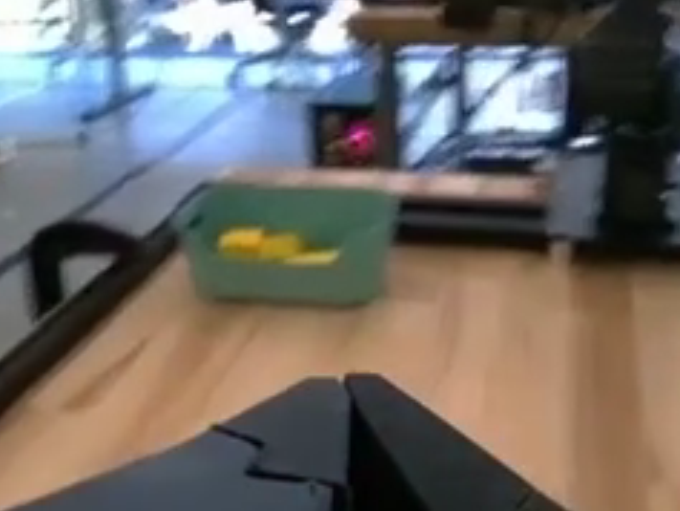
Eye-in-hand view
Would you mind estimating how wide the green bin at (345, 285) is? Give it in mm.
149 mm.
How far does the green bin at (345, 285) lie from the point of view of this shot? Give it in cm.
65.9 cm.
